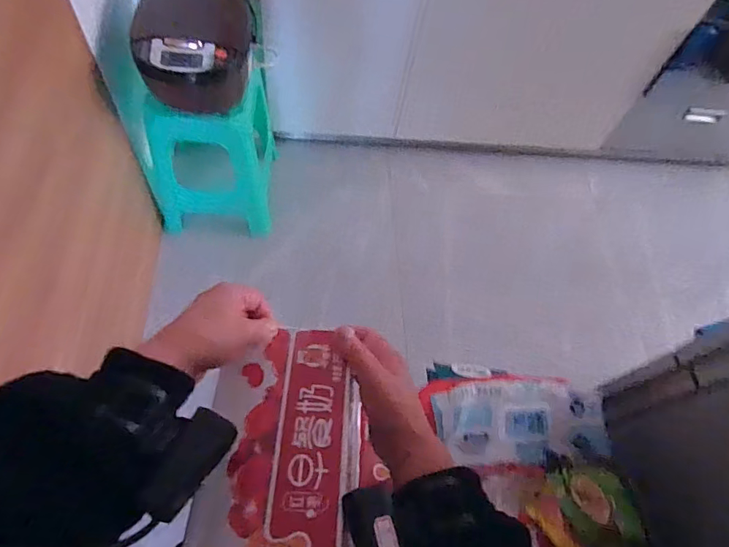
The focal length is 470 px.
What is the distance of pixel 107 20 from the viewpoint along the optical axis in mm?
1175

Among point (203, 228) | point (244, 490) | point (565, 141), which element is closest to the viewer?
point (244, 490)

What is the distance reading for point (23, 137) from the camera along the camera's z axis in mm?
788

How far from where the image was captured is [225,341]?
37.7cm

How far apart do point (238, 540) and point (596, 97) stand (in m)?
1.854

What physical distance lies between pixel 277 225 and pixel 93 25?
0.735 metres

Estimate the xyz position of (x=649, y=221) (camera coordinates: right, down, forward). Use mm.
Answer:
(1152, -208, 1905)

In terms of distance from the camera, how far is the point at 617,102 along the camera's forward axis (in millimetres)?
1674

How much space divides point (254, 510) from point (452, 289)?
127.5cm

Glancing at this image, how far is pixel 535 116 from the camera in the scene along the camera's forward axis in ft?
6.013

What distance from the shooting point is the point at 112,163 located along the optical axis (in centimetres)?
115.1

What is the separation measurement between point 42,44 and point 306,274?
37.08 inches

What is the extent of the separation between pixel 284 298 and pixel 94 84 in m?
0.811

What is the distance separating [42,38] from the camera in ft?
2.738

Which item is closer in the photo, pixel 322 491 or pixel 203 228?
pixel 322 491

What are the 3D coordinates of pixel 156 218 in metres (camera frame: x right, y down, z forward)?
(-0.643, -0.171, 1.460)

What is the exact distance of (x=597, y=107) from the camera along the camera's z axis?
1722 mm

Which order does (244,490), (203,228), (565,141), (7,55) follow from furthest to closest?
(565,141)
(203,228)
(7,55)
(244,490)

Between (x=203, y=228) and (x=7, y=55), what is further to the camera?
(x=203, y=228)

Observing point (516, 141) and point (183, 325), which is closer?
point (183, 325)

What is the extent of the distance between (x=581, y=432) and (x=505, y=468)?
144 millimetres

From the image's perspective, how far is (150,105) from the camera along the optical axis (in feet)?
4.120

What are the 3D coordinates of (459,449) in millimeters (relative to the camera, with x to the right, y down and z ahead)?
(157, 290, 778)
